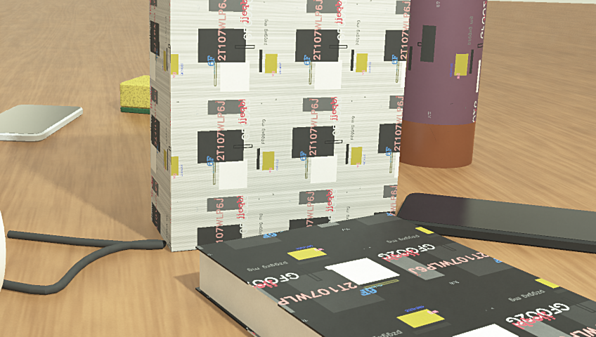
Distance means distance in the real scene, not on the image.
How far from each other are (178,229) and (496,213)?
22.6cm

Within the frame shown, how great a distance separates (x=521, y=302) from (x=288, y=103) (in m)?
0.190

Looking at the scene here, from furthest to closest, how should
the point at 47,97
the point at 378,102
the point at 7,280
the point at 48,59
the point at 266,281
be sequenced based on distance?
1. the point at 48,59
2. the point at 47,97
3. the point at 378,102
4. the point at 7,280
5. the point at 266,281

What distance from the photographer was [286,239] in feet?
1.426

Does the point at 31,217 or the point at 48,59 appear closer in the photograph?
the point at 31,217

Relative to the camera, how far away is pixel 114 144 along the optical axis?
75.0 centimetres

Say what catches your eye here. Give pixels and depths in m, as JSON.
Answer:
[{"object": "phone", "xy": [35, 121], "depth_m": 0.802}]

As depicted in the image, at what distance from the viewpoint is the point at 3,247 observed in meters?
0.322

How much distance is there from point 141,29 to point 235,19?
1647 millimetres

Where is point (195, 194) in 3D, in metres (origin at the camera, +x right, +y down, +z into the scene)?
(-0.062, 0.015, 0.473)

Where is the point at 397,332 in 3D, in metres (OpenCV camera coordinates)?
(0.042, 0.069, 0.327)

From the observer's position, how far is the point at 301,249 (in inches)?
16.50

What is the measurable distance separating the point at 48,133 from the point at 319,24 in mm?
397

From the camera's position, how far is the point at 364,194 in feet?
1.691

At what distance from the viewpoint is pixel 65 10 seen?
270.6cm

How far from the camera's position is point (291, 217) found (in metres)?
0.500

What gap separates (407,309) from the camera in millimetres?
349

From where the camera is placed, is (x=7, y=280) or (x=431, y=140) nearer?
(x=7, y=280)
